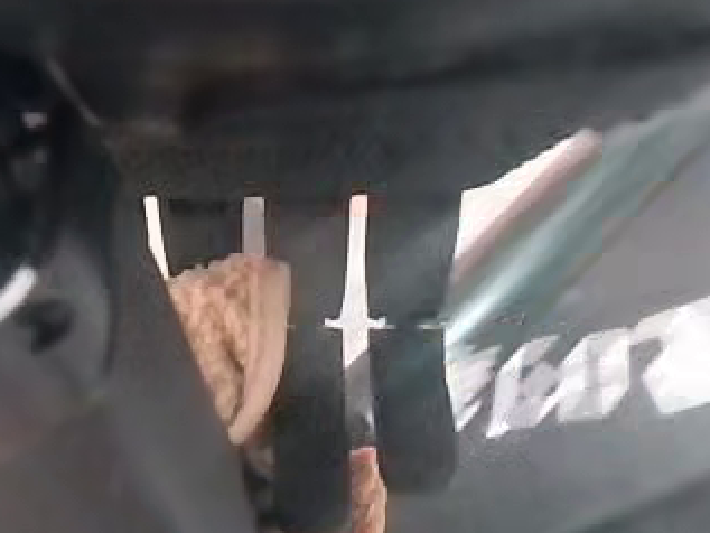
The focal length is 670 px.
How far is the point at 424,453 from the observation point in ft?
0.351

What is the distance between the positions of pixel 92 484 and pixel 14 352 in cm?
1.8

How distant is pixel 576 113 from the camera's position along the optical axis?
0.068 meters

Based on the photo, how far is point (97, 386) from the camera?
5.8 cm

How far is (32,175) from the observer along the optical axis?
0.180 feet

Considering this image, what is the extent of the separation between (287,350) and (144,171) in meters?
0.040

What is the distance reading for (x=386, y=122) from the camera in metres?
0.065

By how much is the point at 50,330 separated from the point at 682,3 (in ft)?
0.179

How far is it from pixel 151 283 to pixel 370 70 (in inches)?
1.09

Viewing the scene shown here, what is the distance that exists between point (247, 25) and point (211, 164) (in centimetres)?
1.7

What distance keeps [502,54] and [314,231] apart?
0.140 feet

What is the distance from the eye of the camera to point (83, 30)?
52 mm

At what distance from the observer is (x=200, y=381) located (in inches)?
2.93

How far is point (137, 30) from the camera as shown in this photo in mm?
52

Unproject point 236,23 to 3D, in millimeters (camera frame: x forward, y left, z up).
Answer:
(53, 9, 18)

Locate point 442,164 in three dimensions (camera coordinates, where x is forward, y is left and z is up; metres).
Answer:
(0.072, -0.008, 0.010)

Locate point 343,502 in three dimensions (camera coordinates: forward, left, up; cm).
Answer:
(9.9, 0.1, -3.6)

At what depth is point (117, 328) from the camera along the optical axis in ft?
0.195
